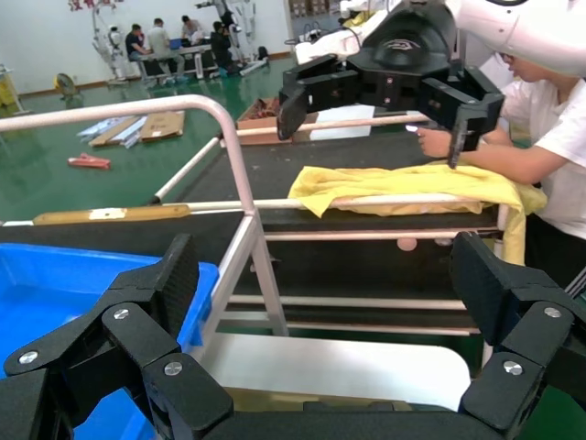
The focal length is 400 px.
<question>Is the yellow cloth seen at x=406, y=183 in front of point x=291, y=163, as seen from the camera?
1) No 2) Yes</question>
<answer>2</answer>
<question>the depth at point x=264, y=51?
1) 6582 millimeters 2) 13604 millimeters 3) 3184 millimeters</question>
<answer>1</answer>
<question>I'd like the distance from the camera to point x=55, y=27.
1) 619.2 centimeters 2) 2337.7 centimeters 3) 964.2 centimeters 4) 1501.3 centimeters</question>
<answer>1</answer>
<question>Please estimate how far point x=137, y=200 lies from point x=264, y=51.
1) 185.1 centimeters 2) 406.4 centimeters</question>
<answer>2</answer>
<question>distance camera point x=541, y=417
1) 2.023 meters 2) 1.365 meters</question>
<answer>2</answer>
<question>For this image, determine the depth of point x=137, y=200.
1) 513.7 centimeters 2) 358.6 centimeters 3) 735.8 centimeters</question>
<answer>2</answer>
